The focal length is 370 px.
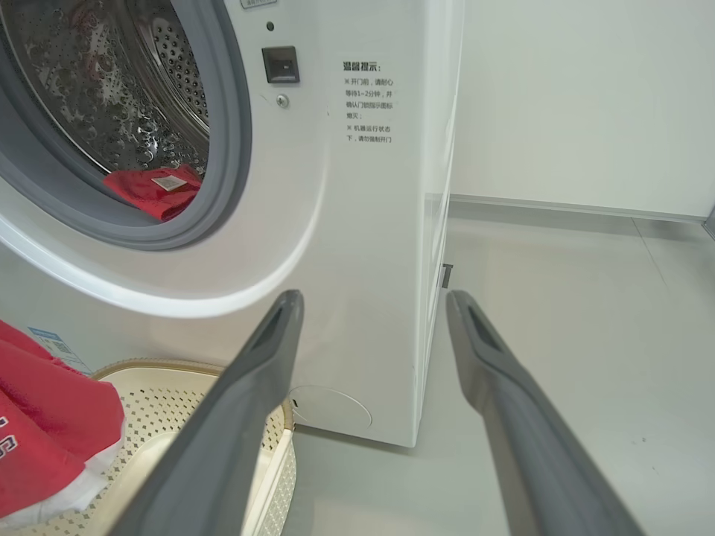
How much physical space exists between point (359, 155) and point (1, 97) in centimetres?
36.4

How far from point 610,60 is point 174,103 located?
720mm

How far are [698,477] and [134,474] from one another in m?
0.68

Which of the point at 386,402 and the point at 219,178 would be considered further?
the point at 386,402

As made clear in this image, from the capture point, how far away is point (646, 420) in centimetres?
47.2

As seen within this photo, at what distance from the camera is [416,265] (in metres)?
0.26

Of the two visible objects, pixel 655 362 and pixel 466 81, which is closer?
pixel 655 362

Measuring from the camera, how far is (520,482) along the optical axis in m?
0.06

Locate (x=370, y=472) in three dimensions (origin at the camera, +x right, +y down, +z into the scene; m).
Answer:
(0.016, 0.246, 0.441)

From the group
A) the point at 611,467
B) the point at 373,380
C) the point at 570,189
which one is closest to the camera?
the point at 373,380

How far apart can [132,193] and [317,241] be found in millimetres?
233

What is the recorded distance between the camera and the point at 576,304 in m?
0.64

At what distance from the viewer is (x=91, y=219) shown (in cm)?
35.2

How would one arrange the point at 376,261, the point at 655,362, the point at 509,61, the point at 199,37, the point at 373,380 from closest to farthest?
the point at 199,37 < the point at 376,261 < the point at 373,380 < the point at 655,362 < the point at 509,61

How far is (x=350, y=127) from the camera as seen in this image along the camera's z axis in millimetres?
212

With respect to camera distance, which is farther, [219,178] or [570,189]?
[570,189]

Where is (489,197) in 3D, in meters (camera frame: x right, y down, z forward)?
(0.296, -0.157, 0.820)

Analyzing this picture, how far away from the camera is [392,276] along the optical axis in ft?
0.90

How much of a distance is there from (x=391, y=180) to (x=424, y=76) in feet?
0.20

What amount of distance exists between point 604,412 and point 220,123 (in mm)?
566

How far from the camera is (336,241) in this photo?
0.27m

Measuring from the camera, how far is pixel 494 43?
62.2cm

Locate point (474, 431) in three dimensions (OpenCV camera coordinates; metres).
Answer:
(0.152, 0.212, 0.474)
